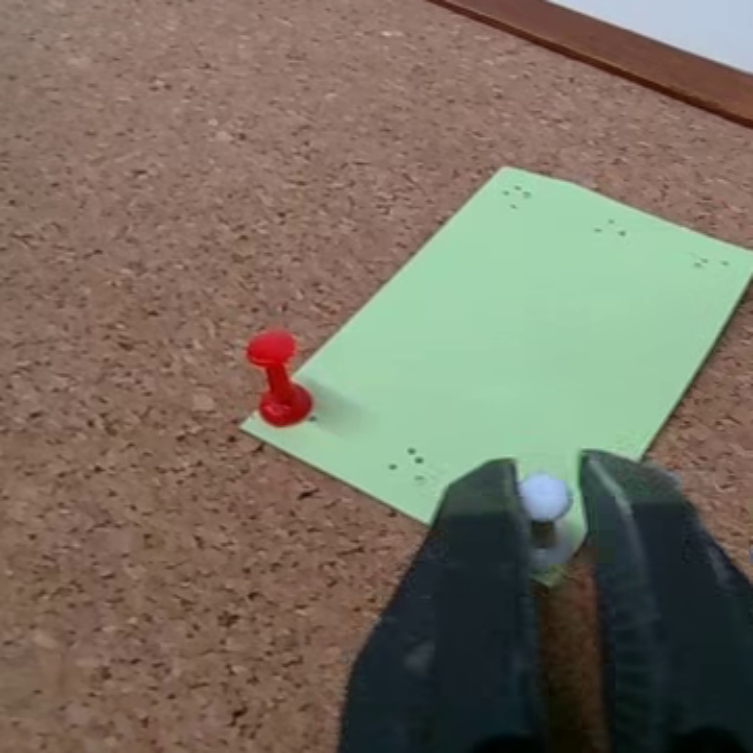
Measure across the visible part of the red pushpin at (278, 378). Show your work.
Real size ≈ 1.4 cm
Opposite edges: (266, 329), (290, 424)
Size in the image = √((290 - 266)² + (424 - 329)²) = 98 px
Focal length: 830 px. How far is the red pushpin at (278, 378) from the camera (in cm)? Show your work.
Depth = focal length × real size / size in the image = 830 × 1.4 / 98 = 11.9 cm
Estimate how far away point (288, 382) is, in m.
0.115
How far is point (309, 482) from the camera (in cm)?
11.2
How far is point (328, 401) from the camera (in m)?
0.121
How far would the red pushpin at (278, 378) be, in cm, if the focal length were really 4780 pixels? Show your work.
Depth = focal length × real size / size in the image = 4780 × 1.4 / 98 = 68.3 cm
